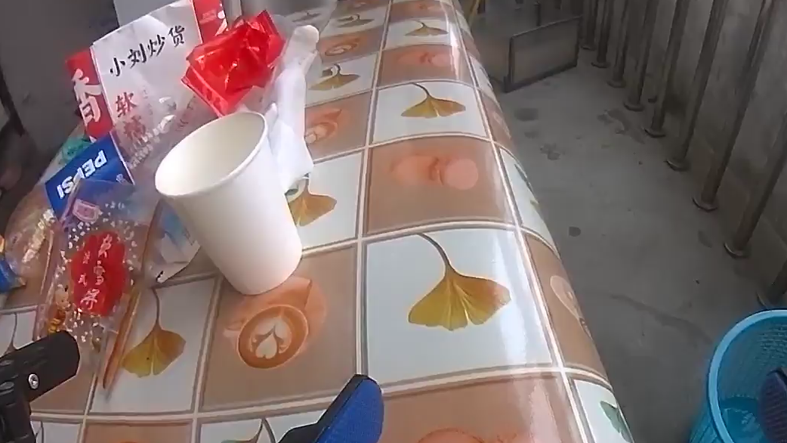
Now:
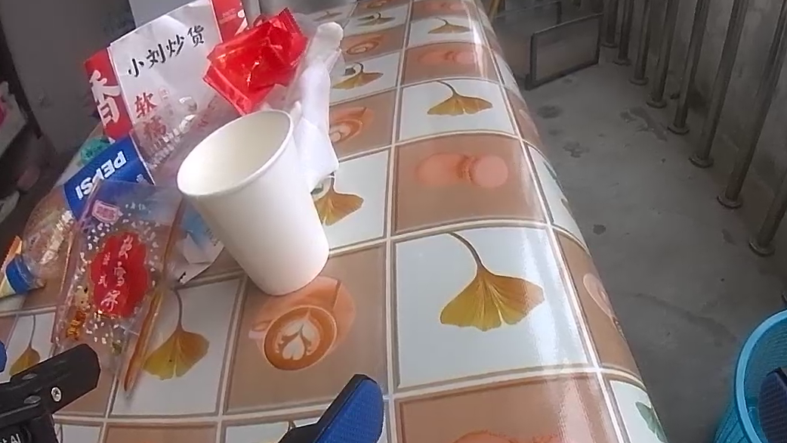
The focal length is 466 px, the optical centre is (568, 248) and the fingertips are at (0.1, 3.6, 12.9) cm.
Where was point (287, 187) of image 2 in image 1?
[262, 188]
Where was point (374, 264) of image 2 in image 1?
[346, 265]
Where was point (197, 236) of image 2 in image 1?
[174, 235]
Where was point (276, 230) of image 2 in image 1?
[250, 230]
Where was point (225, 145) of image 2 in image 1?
[202, 146]
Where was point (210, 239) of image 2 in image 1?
[187, 238]
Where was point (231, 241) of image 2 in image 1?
[207, 241]
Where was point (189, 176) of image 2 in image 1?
[166, 176]
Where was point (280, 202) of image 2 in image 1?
[255, 202]
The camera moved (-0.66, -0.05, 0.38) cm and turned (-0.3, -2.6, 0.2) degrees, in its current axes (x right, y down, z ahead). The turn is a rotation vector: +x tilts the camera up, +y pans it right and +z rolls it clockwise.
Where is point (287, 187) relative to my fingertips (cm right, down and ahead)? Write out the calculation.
In image 1: (262, 188)
Lens distortion: too large to triangulate
Depth by eye ≈ 19.3 cm
Right of the camera ≈ -13.5 cm
Down from the camera ≈ -2.9 cm
Offset = (right, down, depth) − fingertips = (-13.5, -2.9, 19.3) − (0.1, 3.6, 12.9) = (-13.6, -6.5, 6.4) cm
Between the fingers? no
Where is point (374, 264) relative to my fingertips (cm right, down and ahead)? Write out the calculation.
In image 1: (346, 265)
Lens distortion: too large to triangulate
Depth by eye ≈ 24.4 cm
Right of the camera ≈ -10.8 cm
Down from the camera ≈ 0.9 cm
Offset = (right, down, depth) − fingertips = (-10.8, 0.9, 24.4) − (0.1, 3.6, 12.9) = (-10.9, -2.7, 11.5) cm
Between the fingers? no
